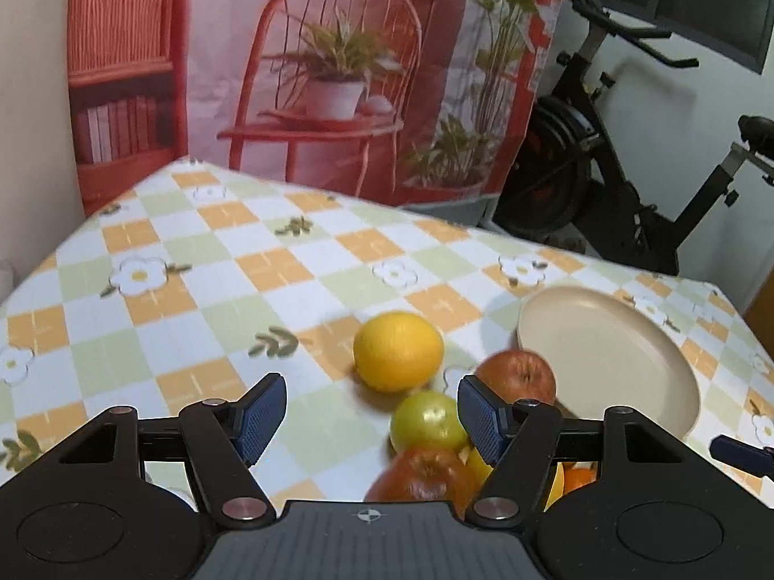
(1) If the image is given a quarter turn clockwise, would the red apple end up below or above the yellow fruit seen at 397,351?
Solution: below
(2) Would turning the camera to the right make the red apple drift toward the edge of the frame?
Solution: no
